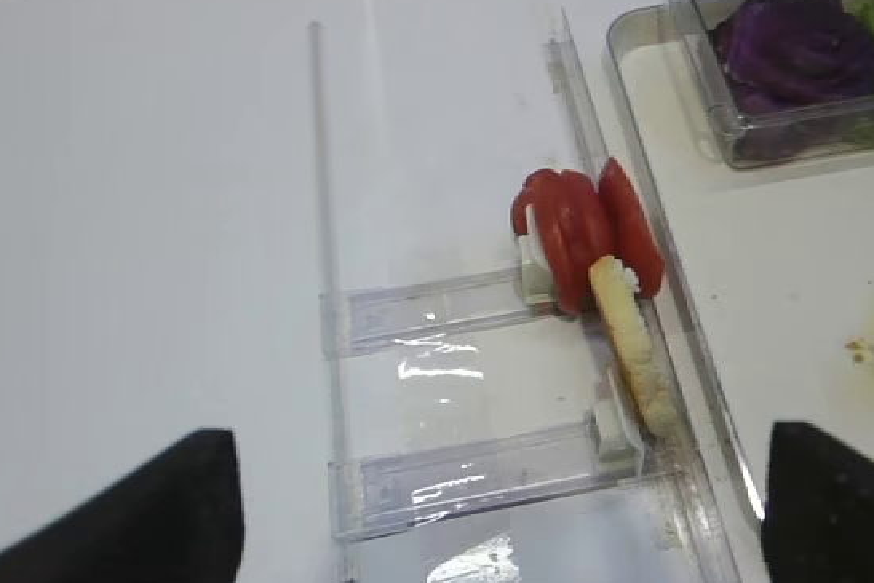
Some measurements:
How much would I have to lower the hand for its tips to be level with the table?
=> Approx. 26.8 centimetres
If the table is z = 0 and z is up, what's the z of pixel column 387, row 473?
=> Approx. 0.0 centimetres
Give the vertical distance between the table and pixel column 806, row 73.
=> Approx. 4.4 centimetres
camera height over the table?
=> Approx. 38.6 centimetres
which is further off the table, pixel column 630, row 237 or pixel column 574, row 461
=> Pixel column 630, row 237
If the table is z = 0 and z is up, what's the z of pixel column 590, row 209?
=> Approx. 6.4 centimetres
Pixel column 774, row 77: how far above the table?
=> Approx. 4.0 centimetres
